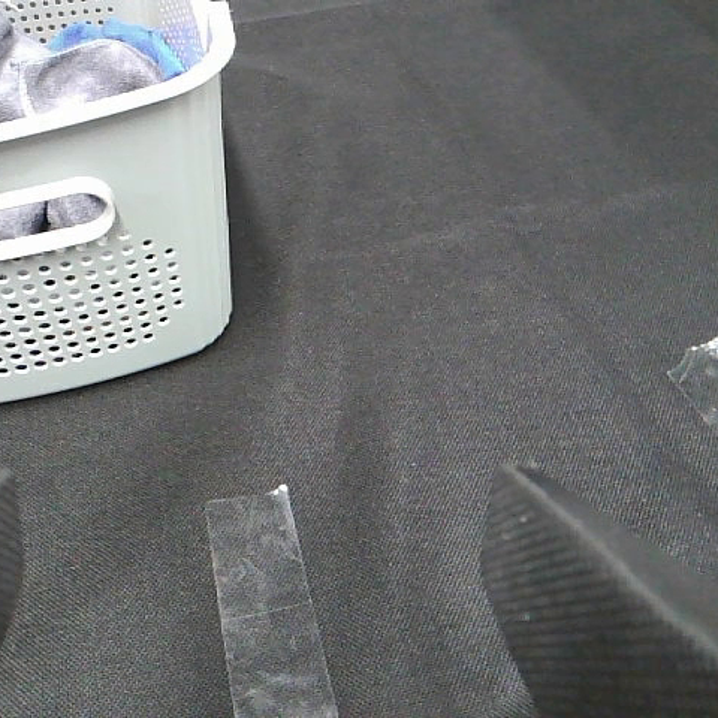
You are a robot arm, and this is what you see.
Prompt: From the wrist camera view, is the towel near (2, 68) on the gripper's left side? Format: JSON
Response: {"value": true}

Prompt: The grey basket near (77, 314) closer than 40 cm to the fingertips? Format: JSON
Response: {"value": true}

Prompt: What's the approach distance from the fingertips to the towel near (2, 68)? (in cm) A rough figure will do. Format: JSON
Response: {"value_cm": 38}

